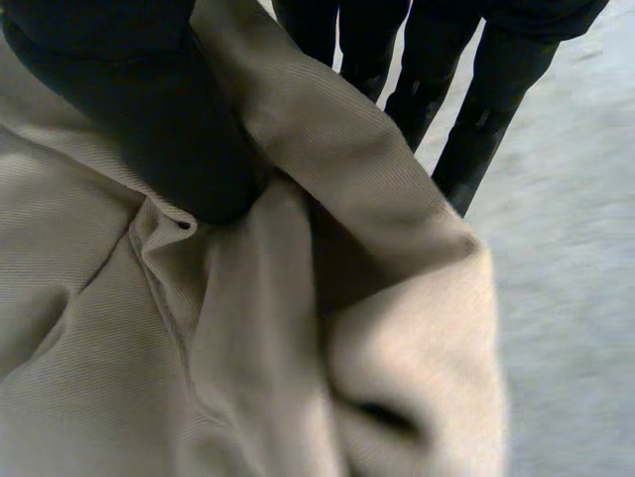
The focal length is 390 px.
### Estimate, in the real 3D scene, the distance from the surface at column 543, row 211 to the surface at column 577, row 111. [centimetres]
about 14.3 cm

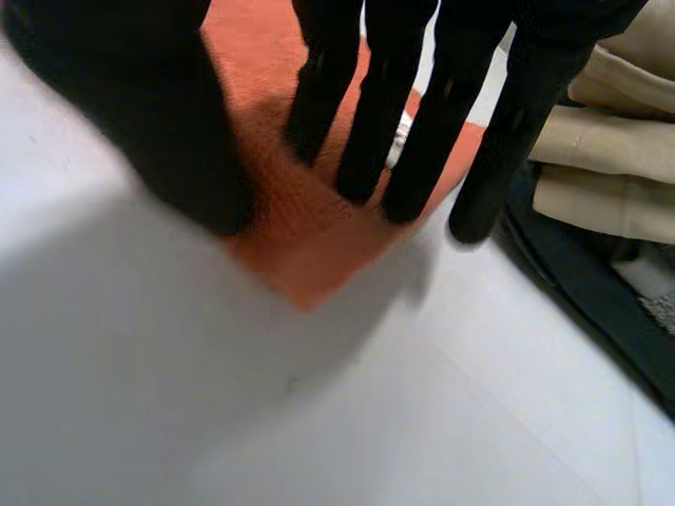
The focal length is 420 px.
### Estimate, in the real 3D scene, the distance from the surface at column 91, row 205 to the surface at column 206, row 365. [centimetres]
about 5.5 cm

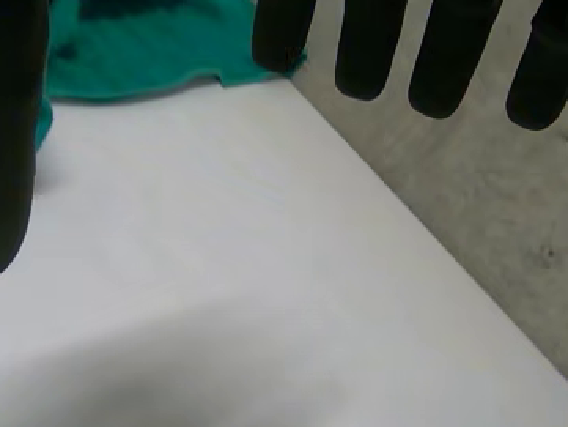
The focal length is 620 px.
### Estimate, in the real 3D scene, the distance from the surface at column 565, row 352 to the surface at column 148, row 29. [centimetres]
about 52.5 cm

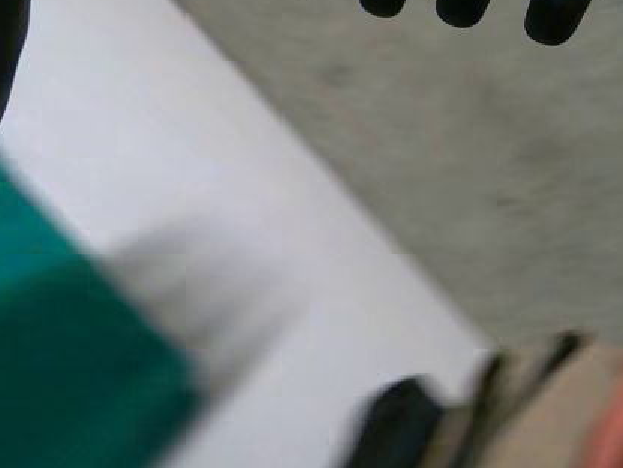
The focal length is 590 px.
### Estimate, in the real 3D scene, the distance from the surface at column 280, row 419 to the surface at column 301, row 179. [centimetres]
about 28.0 cm

